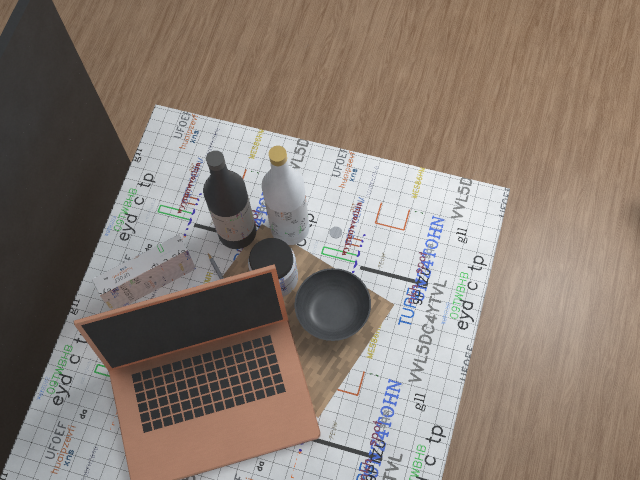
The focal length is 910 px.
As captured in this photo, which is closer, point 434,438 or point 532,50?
point 434,438

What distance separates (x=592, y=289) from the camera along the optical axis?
7.783ft

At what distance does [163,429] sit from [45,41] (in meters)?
0.744

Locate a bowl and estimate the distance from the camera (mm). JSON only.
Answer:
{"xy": [332, 304], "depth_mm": 1718}

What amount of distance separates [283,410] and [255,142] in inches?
22.01

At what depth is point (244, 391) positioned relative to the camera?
165.0cm

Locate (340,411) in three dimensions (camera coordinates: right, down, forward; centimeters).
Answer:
(3.7, 30.8, 164.2)

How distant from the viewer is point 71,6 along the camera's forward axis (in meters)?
2.796

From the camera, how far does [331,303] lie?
171.9 centimetres

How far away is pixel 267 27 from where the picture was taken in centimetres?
273.7

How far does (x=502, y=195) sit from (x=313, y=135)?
897 millimetres

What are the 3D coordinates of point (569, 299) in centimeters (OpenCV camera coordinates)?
(64.6, 15.4, 236.4)

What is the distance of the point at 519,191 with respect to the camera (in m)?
2.491

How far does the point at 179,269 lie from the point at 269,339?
0.218m

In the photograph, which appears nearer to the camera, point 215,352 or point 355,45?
point 215,352

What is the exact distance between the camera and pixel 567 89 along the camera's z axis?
2.612m

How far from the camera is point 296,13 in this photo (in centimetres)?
275.3

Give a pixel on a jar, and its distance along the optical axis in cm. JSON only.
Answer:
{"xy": [277, 256], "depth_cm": 165.4}
